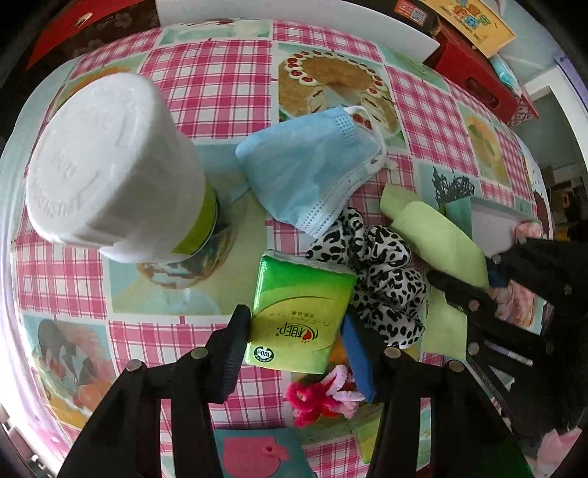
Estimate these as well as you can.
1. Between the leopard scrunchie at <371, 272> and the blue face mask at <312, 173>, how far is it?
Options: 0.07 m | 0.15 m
0.07 m
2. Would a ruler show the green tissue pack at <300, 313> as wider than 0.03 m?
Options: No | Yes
Yes
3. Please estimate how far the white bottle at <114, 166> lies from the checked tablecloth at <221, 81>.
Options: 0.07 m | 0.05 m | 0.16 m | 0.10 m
0.16 m
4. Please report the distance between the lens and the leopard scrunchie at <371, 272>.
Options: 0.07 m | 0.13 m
0.13 m
